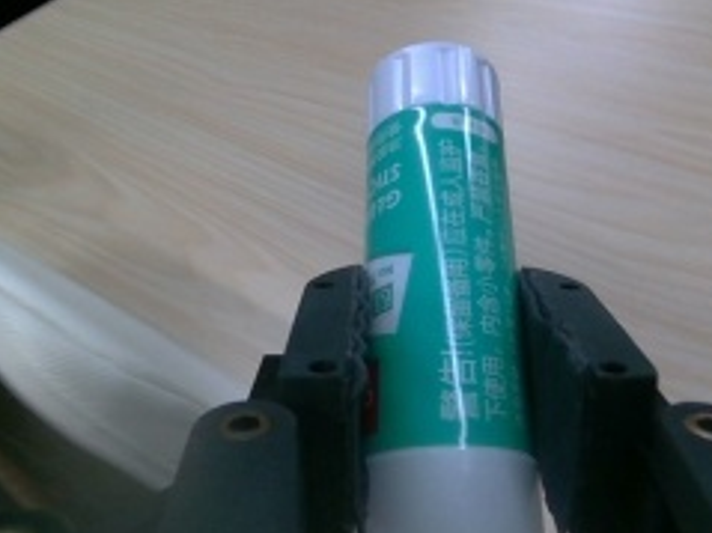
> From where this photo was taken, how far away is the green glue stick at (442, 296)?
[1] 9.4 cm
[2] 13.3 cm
[1] 9.4 cm
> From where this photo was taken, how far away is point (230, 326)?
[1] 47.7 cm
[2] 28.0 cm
[2] 28.0 cm
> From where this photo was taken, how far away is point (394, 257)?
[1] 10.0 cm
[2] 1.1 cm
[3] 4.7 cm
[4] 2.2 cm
[1] 10.0 cm
